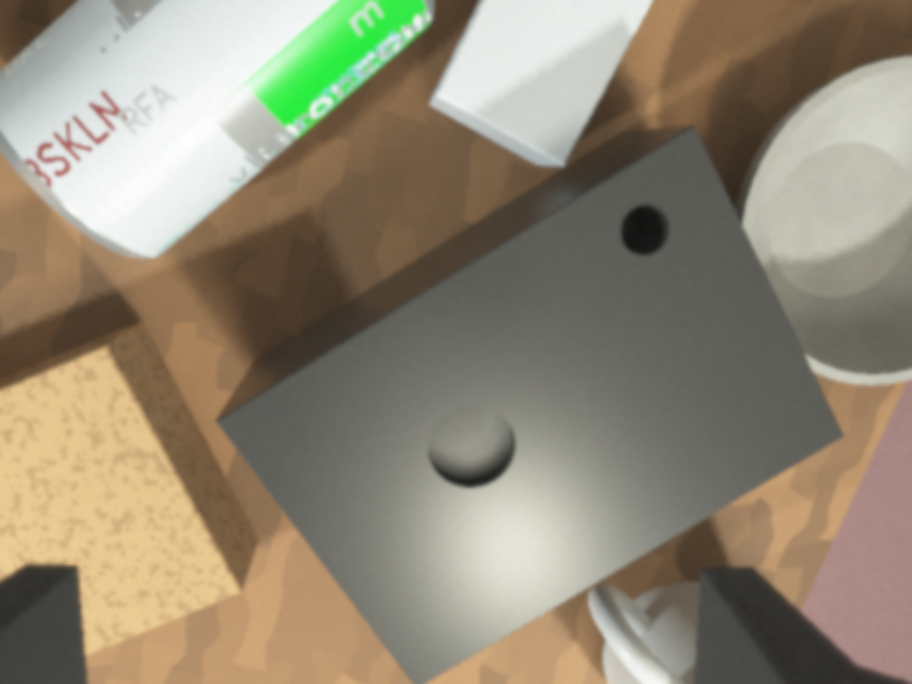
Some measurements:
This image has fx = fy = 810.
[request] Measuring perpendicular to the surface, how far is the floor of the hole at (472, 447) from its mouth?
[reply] 0.8 cm
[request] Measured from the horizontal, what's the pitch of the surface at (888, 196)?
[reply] 0°
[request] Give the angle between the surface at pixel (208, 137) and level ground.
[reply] 37°
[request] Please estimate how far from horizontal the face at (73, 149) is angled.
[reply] 2°
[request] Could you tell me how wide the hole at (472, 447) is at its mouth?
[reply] 2.7 cm
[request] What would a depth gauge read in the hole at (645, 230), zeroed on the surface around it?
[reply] 2.3 cm
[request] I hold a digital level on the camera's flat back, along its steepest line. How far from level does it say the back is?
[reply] 13°
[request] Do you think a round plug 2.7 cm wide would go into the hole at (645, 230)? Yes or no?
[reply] No
